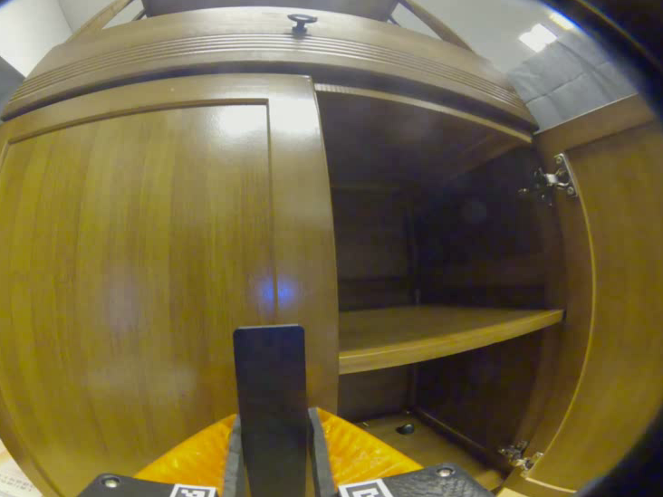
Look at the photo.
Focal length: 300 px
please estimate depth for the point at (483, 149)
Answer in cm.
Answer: About 32.4 centimetres.
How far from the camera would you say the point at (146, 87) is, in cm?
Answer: About 15.8 centimetres.
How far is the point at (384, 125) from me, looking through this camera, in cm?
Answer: About 28.2 centimetres.
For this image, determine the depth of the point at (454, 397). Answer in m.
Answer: About 0.426 metres.
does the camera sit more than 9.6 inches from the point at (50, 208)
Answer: No.
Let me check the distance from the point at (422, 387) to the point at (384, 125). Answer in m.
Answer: About 0.545 metres.
